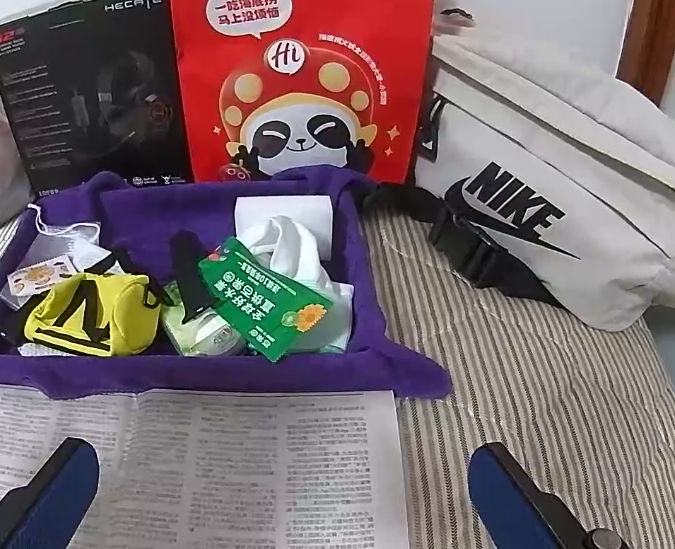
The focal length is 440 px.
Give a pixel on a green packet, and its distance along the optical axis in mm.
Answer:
[267,293], 299 mm

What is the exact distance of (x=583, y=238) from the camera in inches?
12.59

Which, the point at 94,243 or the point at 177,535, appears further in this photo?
the point at 94,243

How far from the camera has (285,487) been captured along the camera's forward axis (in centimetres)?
24.0

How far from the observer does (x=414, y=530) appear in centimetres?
22.8

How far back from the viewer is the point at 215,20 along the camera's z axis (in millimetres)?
329

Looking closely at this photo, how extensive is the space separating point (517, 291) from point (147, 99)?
0.401 m

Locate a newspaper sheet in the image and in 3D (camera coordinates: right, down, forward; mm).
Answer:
(246, 545), at (-49, 155, 211)

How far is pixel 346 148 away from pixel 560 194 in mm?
208

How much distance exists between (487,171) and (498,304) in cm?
11.9

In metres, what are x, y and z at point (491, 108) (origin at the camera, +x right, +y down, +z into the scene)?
(0.141, -0.150, 0.354)

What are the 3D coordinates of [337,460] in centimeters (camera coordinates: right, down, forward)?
(0.2, 11.6, 25.5)

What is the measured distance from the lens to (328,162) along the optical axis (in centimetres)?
43.0

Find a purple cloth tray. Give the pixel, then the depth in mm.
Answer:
[416,371], 288 mm

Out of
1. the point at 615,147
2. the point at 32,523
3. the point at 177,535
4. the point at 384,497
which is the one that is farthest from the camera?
the point at 615,147

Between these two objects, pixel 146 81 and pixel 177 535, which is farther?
pixel 146 81

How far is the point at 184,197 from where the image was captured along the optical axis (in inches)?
15.83

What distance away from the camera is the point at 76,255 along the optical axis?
335 mm

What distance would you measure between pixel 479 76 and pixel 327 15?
141 mm

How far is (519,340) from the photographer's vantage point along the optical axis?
343 millimetres
